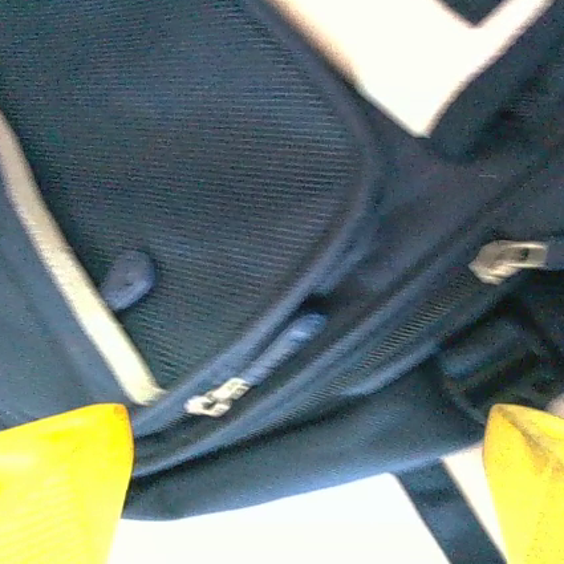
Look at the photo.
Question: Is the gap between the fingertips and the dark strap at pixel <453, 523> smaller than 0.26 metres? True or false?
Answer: true

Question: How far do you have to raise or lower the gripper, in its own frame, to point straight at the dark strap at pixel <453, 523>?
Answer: 0.138 metres down

